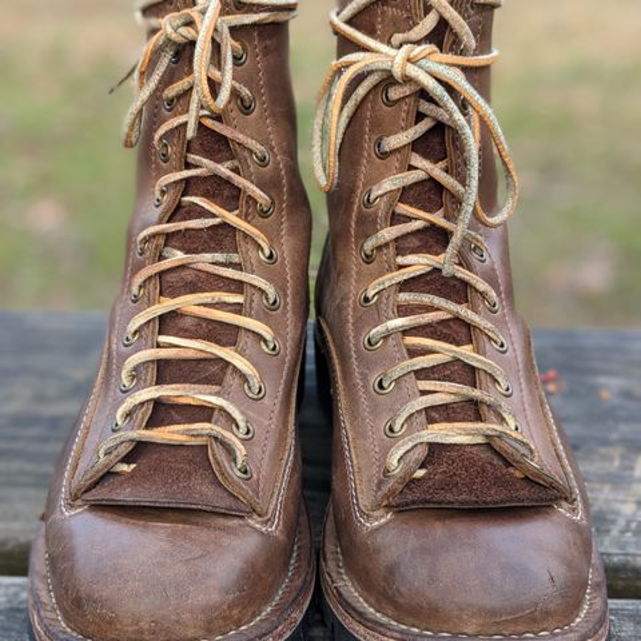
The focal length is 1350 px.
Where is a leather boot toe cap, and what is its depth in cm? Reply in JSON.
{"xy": [474, 570], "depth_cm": 55.0}
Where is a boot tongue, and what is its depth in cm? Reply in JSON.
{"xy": [191, 461], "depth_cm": 57.8}
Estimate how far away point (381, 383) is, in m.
0.606
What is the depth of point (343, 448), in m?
0.616
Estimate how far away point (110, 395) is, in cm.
61.3
